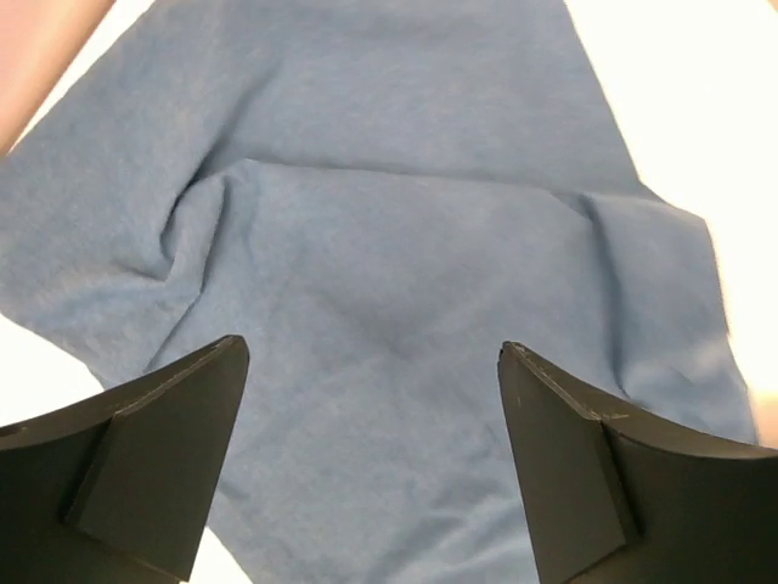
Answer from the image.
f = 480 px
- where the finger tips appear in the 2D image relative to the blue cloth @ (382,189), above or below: below
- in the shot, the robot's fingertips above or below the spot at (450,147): below
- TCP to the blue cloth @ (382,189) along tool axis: 198 millimetres
